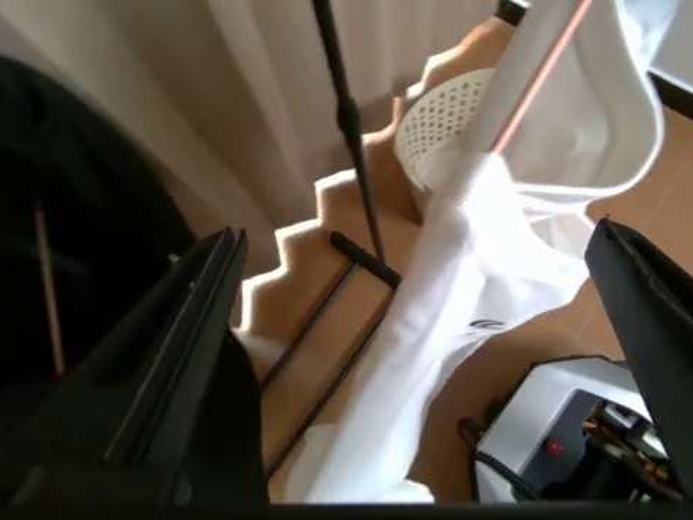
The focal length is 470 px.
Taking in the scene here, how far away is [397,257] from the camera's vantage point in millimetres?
1415

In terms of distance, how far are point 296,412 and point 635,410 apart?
854mm

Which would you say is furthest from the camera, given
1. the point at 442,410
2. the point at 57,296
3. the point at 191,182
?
the point at 442,410

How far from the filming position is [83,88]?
0.596 meters

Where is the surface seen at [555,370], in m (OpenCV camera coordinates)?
(0.462, 0.245, 0.998)

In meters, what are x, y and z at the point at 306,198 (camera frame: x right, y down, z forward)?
(-0.116, -0.182, 1.408)

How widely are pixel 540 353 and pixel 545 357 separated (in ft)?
0.052

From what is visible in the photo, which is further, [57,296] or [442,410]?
[442,410]

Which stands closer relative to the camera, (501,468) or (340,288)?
(501,468)

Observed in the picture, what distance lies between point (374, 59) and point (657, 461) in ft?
3.813

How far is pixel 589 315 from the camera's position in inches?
49.71

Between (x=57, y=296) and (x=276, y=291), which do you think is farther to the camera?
(x=276, y=291)

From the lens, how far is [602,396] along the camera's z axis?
964 mm

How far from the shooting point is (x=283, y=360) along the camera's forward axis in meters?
1.369

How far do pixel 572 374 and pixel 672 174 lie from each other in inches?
31.91

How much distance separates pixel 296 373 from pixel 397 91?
913 mm

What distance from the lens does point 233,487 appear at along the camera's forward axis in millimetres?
523

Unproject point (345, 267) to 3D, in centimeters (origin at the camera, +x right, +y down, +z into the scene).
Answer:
(0.0, 2.5, 143.5)

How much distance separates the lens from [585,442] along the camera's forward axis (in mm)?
998

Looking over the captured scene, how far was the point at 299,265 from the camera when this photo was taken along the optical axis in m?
1.468

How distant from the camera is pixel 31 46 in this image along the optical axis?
523mm

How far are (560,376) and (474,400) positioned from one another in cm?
29.9

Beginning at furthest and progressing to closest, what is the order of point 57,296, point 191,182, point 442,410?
point 442,410
point 191,182
point 57,296
